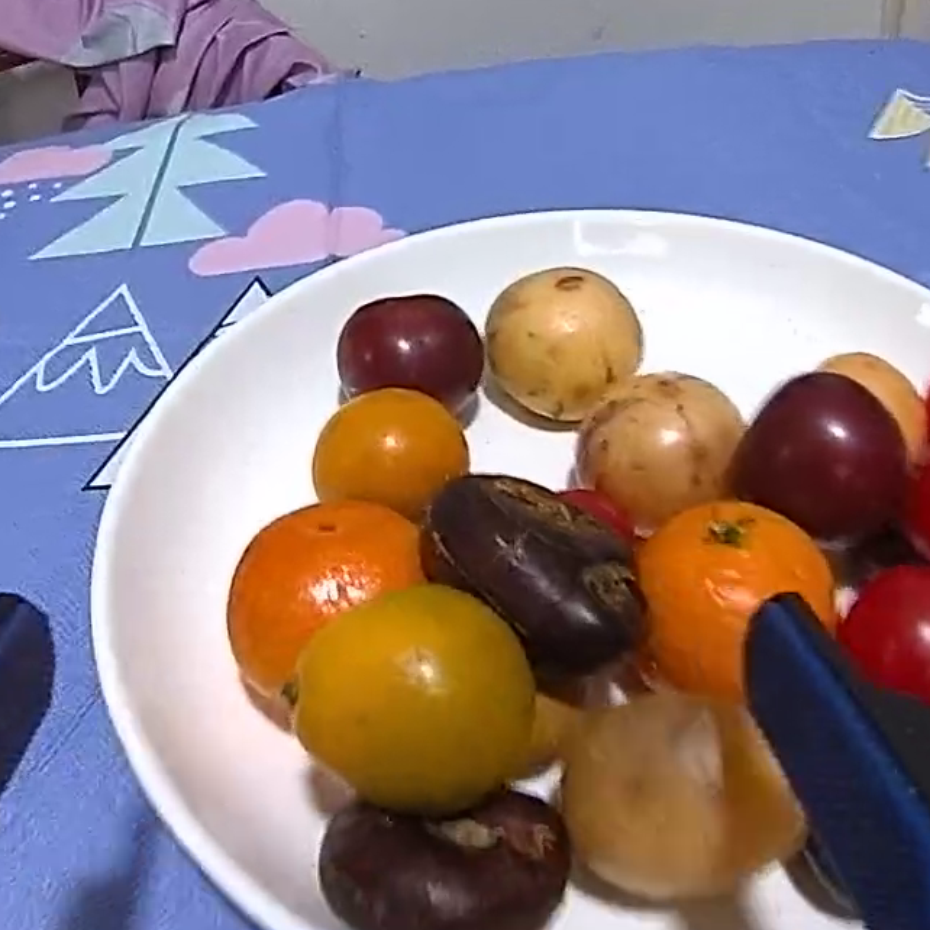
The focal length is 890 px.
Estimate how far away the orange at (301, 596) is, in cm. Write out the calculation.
Real span ≈ 4.3 cm
Opposite edges: (236, 664), (386, 509)
Span in pixels = √((386 − 236)² + (664 − 509)²) = 216 px
Distance = focal length × real span ÷ span in pixels = 890 × 4.3 ÷ 216 = 17.7 cm
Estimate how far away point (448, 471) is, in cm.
20.5
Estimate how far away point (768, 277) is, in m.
0.27
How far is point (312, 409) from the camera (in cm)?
25.1
